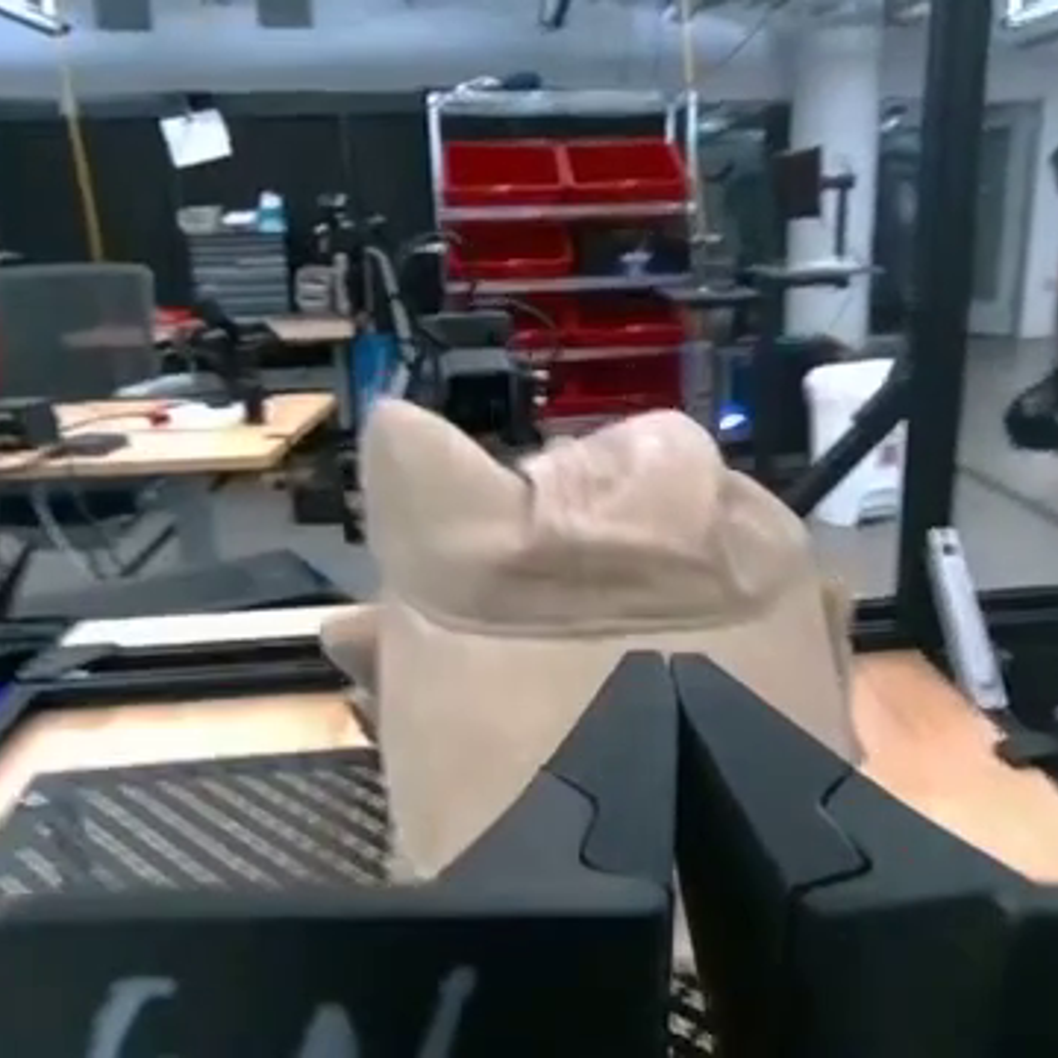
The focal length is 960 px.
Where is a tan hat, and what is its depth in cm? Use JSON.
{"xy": [601, 553], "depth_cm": 28.3}
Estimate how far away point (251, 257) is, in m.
4.39
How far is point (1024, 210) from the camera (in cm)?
512.1
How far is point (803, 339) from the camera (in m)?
4.19
